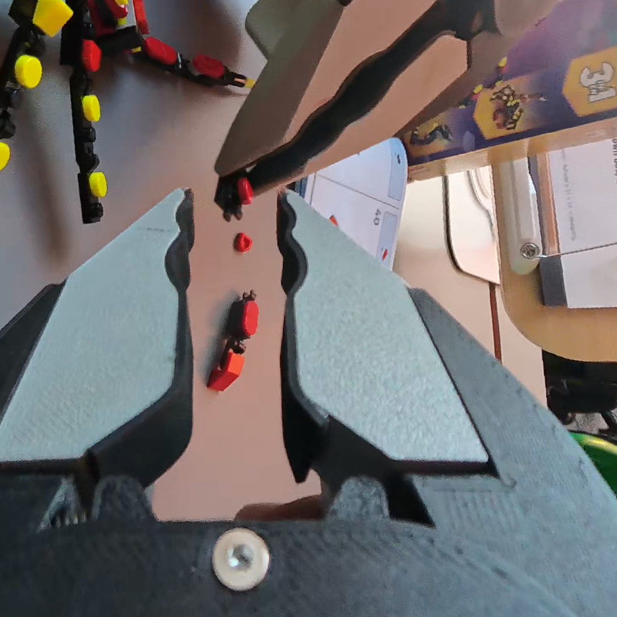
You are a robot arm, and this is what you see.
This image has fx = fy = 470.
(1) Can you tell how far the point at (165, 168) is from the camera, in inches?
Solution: Roughly 7.2 in from the viewpoint.
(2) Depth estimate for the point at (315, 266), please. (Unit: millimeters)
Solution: About 101 mm.
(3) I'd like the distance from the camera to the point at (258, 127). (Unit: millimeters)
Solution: Its depth is about 145 mm.
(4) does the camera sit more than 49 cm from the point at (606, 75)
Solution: no
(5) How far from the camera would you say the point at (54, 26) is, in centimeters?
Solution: Approximately 10.8 cm.
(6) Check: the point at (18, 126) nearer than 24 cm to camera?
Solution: yes
